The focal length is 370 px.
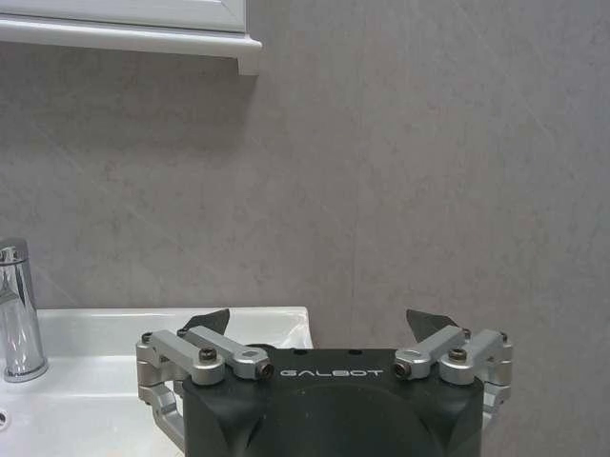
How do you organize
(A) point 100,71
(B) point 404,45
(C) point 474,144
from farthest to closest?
(C) point 474,144, (B) point 404,45, (A) point 100,71

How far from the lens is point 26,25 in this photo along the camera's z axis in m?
0.412

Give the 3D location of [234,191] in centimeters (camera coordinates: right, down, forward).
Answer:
(-10.4, -6.2, 58.7)

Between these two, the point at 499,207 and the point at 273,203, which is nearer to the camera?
the point at 273,203

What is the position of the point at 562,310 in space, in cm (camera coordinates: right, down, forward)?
(49.9, 15.2, 70.3)

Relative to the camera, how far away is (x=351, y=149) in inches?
23.66

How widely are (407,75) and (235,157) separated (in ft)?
0.995

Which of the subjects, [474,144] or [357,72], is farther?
[474,144]

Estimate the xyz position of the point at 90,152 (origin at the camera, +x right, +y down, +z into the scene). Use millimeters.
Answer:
(-312, -117, 548)

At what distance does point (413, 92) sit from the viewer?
1.964ft

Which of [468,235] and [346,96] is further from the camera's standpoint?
[468,235]

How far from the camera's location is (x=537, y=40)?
0.611 metres

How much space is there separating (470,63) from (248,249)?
0.473 metres

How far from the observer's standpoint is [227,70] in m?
0.555

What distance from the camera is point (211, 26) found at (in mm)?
439

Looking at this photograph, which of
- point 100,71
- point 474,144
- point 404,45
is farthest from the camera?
point 474,144

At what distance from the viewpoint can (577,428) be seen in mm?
749

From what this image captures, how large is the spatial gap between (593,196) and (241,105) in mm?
645

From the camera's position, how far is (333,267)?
63.1 centimetres

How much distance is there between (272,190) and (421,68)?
1.020ft

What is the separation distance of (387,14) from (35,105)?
53.8cm

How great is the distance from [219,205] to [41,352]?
0.328 meters

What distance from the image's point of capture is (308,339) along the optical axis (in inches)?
21.98
